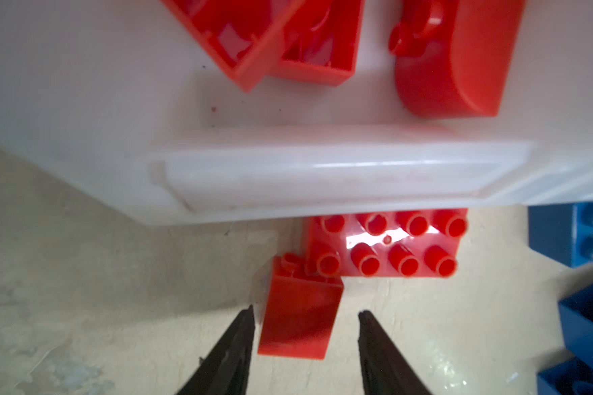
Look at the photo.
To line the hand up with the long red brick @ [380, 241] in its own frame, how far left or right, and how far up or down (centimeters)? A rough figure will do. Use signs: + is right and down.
3, -3
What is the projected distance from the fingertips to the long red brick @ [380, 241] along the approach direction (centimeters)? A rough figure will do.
1
